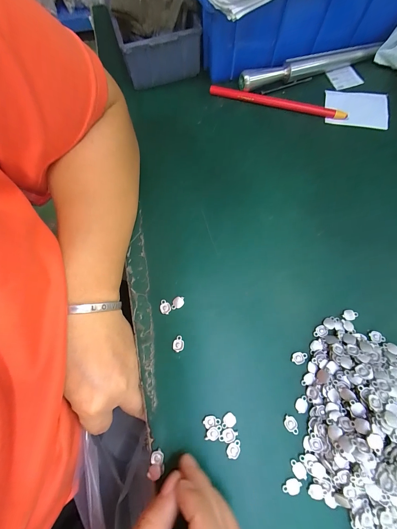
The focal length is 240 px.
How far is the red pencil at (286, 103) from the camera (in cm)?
29.8
